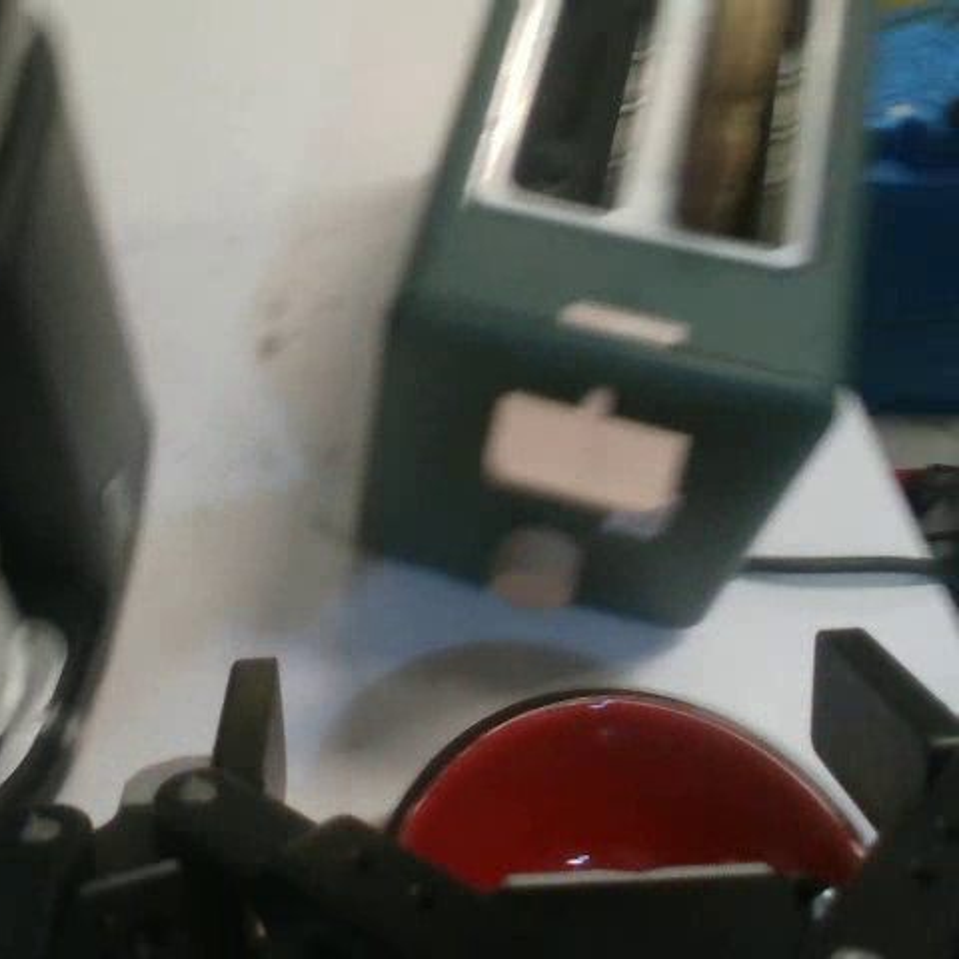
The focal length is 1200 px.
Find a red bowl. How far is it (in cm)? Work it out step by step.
Position in the image: (602, 780)
Opposite edges: (410, 792), (815, 788)
Span in the image = √((815 - 410)² + (792 - 788)²) = 405 px
Real span ≈ 12.4 cm
Distance from the camera = focal length · real span / span in the image = 1200 · 12.4 / 405 = 36.7 cm
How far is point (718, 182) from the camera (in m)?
0.348
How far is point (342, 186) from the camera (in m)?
0.565
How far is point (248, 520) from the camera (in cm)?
47.5
